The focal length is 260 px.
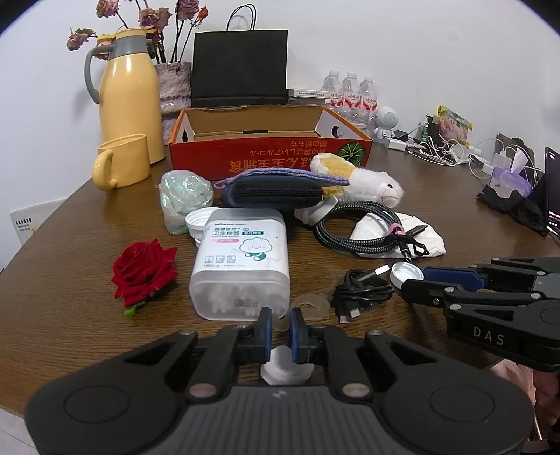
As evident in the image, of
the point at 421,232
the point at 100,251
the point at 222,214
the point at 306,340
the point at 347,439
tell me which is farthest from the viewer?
the point at 421,232

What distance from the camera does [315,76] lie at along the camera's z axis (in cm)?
67.9

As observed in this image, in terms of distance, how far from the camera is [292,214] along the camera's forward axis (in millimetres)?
291

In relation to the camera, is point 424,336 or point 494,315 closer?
point 494,315

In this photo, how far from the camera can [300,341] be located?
9.9cm

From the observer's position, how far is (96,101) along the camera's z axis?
0.35 meters

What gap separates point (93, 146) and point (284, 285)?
35.67 inches

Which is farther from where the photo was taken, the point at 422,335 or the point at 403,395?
the point at 422,335

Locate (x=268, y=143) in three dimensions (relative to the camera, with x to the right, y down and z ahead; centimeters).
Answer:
(-1.8, -16.1, 36.0)

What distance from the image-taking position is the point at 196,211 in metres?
0.23

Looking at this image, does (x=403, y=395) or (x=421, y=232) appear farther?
(x=421, y=232)

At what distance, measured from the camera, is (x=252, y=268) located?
0.511 feet

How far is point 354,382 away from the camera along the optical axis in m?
0.06

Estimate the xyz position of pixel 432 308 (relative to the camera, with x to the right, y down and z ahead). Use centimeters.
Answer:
(12.4, 4.5, 18.4)

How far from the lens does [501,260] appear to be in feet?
0.51

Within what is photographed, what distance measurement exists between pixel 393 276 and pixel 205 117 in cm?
50.7

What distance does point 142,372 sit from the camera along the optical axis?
0.06m

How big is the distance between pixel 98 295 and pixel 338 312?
0.20 meters

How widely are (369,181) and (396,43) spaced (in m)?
0.77

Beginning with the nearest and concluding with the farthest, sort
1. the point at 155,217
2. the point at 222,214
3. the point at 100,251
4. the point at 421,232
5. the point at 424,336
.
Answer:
1. the point at 424,336
2. the point at 222,214
3. the point at 100,251
4. the point at 421,232
5. the point at 155,217

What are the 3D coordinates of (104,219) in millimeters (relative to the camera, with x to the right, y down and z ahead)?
(-232, -43, 284)

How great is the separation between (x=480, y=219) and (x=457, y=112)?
77.8cm

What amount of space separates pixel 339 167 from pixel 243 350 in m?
0.25
